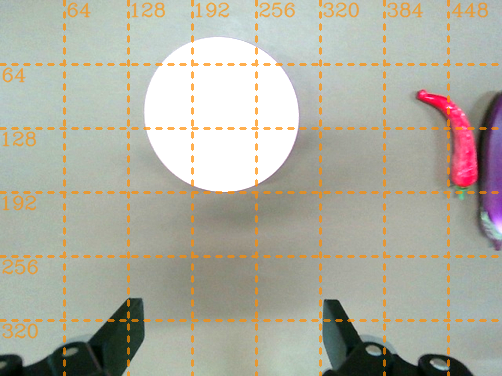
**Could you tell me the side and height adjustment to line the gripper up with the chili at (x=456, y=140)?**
right by 0.300 metres; up by 0.111 metres

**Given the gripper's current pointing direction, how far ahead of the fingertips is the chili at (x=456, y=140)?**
0.277 metres

